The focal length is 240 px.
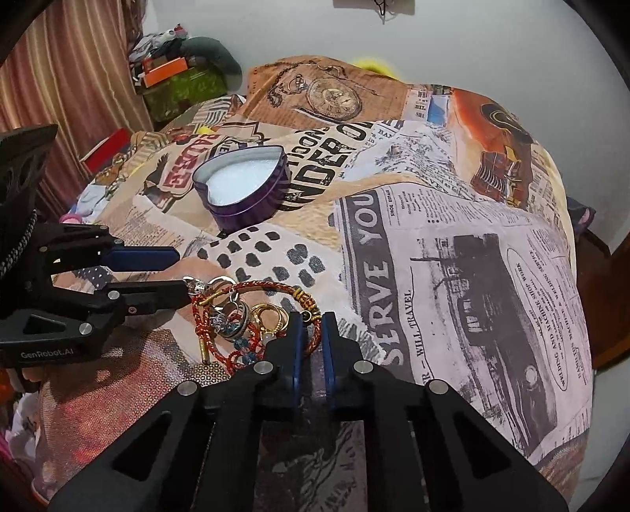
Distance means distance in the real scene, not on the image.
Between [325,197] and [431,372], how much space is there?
166mm

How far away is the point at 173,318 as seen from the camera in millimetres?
121

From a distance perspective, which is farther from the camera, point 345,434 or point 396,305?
point 396,305

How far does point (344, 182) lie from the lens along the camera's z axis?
23.3 centimetres

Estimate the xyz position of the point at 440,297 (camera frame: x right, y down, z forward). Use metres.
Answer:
(0.086, 0.024, 0.139)

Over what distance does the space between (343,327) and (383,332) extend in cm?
2.2

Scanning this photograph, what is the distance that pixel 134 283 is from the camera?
0.366ft

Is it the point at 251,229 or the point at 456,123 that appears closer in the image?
the point at 251,229

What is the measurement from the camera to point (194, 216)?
24.2 cm

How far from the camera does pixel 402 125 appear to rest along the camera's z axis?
0.309 m

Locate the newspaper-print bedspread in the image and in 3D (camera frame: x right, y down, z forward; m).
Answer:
[453, 276], at (0.102, 0.011, 0.147)

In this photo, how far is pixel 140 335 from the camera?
110 mm

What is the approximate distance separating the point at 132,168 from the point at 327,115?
2.255 ft

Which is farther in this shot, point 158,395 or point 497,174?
point 497,174

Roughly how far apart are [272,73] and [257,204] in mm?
477

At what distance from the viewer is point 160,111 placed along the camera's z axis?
1.220m

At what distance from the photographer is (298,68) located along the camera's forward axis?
17.39 inches

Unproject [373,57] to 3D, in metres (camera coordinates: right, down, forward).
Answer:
(0.350, -1.063, 0.907)

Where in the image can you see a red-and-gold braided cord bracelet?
(270, 285)
